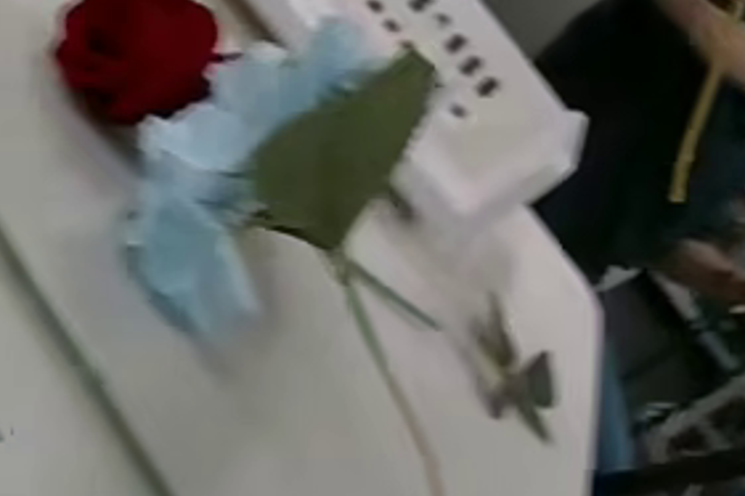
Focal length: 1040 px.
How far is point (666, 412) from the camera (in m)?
4.12
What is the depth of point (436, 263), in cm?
77.3
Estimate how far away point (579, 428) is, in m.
0.81
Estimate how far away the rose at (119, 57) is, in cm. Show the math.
Physical size ≈ 7.4 cm
Endpoints: (70, 86), (203, 9)
Size in the image = √((203 - 70)² + (86 - 9)²) = 154 px
Distance from the camera = focal length × physical size / size in the image = 1040 × 7.4 / 154 = 50.0 cm
